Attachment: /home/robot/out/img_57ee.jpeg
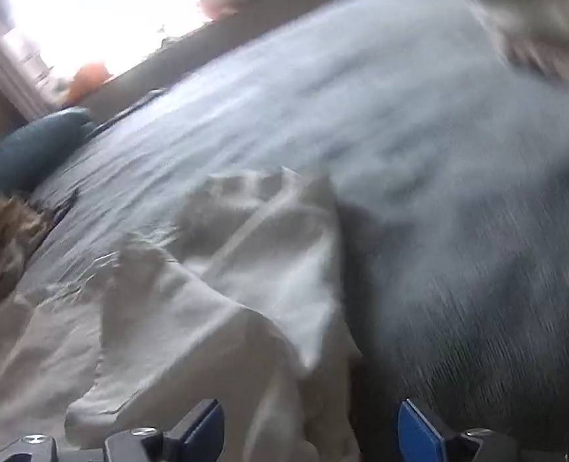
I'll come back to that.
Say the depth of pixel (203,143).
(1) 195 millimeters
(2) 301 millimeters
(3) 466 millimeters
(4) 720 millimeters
4
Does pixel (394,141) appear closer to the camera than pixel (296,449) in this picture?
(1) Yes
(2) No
2
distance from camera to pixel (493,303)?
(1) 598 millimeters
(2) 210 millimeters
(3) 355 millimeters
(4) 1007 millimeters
2
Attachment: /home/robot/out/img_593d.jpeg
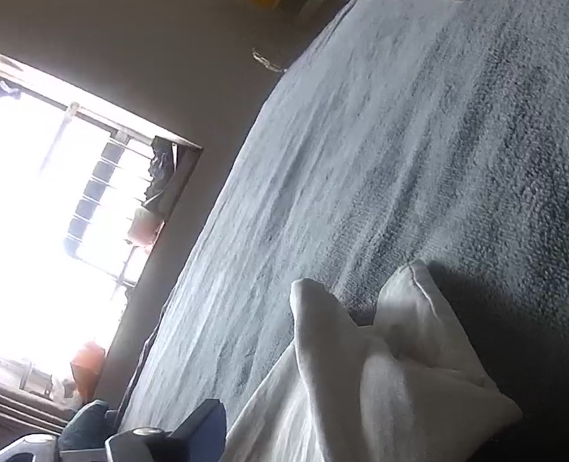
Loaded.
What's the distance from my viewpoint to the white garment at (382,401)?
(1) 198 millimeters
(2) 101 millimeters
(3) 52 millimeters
2
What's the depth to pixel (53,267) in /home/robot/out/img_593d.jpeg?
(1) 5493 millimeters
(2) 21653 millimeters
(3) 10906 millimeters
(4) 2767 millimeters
4
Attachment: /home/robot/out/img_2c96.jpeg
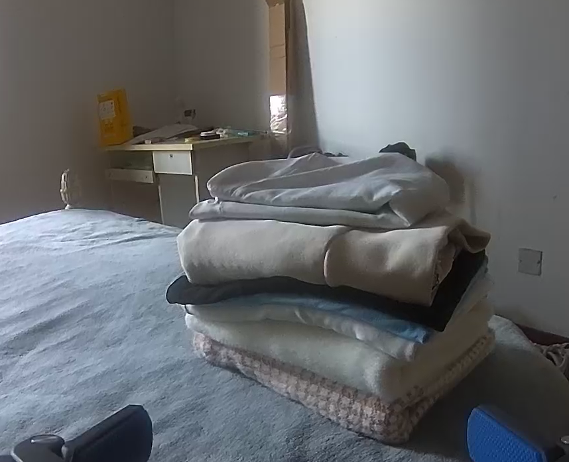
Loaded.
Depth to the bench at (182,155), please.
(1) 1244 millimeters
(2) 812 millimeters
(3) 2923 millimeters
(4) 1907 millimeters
4
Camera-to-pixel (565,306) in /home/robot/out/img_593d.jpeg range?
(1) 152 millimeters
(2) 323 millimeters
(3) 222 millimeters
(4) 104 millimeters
4
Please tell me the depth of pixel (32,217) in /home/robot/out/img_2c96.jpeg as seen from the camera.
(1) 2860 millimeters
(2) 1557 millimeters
2
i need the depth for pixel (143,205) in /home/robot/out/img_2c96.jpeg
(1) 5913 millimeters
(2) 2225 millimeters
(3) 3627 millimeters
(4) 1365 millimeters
2
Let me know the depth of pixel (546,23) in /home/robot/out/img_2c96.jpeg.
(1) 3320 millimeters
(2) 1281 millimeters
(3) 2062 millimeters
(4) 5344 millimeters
2
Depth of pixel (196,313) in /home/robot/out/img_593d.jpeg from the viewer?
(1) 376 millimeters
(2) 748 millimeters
2
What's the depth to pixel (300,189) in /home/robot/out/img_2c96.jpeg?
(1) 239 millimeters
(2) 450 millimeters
2
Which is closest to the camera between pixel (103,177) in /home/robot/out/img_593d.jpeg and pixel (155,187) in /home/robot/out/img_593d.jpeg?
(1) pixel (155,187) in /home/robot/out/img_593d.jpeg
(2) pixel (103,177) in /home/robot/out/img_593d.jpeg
1
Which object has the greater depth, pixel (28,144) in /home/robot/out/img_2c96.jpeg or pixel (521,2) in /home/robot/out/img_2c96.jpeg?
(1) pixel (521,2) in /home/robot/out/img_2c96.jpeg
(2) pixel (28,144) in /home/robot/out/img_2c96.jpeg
2
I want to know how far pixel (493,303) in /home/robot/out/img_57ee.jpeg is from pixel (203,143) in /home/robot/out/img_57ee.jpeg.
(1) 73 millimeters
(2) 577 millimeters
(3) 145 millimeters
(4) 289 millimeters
2
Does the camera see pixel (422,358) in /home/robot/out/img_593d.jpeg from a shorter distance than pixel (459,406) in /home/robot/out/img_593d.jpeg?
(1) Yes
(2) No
2
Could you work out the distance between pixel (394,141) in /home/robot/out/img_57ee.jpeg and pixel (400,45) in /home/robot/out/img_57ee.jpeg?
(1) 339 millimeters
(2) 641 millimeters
1
